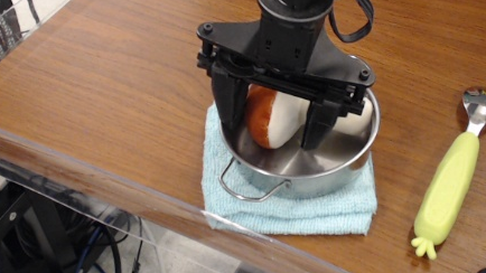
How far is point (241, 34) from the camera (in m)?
0.383
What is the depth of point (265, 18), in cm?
34.8
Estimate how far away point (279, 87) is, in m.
0.394
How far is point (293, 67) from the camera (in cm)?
36.9
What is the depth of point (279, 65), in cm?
37.1
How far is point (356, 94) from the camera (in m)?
0.384
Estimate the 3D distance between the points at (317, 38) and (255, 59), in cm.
3.8
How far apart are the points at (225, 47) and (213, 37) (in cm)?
0.9
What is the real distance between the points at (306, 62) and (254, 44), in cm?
3.3
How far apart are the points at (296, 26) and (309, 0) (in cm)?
2.1
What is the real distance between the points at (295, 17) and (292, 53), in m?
0.033
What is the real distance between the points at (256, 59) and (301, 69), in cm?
2.6
